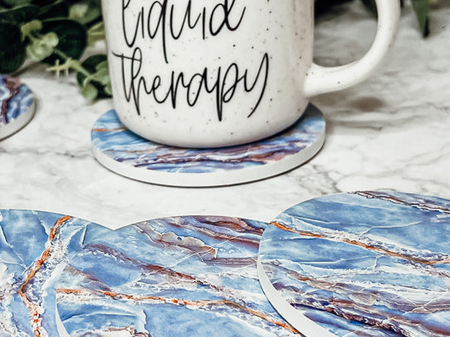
The mug handle at pixel (384, 17) lies at roughly 53.2 cm from the camera.
The nearer to the camera, of the round blue marble coaster at pixel (433, 289) and the speckled glaze mug at pixel (220, 15), is the round blue marble coaster.
The estimated distance from the speckled glaze mug at pixel (220, 15) to the mug handle at pixel (384, 17) is 6.6 cm.
The spot at pixel (214, 242) is at a depth of 47.2 cm.
As the crow flies, the round blue marble coaster at pixel (433, 289) to the spot at pixel (180, 71) is 13.5 cm.
Looking through the camera, the spot at pixel (180, 71) is about 52.1 cm away.
The distance between the lens and the spot at pixel (325, 153) is 55.2 cm.
The camera's distance to the spot at pixel (146, 89) comes out to 53.3 cm.
